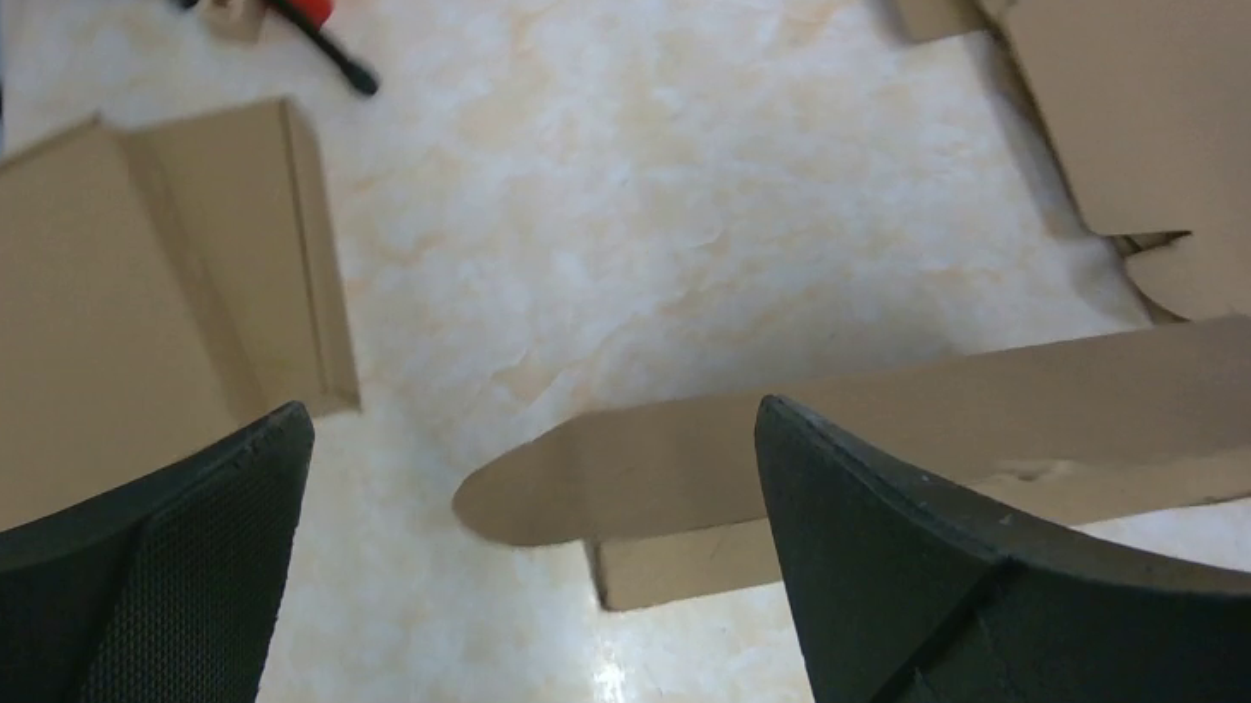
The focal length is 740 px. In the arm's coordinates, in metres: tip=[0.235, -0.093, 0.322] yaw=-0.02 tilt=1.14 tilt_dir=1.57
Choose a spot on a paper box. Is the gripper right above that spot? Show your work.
Paper box: pixel (1092, 428)
Going straight down, the gripper lands at: (549, 460)
Offset right in the picture ≈ 0.173 m
Offset up in the picture ≈ 0.008 m
Picture right, in the arm's axes = (cos(yaw), sin(yaw)) = (cos(-0.02), sin(-0.02)) = (1.000, -0.020)
Picture up, in the arm's axes = (-sin(yaw), cos(yaw)) = (0.020, 1.000)
Move = offset right × picture right + offset up × picture up = 0.173 × (1.000, -0.020) + 0.008 × (0.020, 1.000) = (0.173, 0.005) m
Goal = tip + move = (0.235, -0.093) + (0.173, 0.005) = (0.408, -0.088) m
Distance to move = √(0.173² + 0.005²) = 0.173 m
Lined up (within 0.02 m)? 0.173 ≥ 0.02, so no
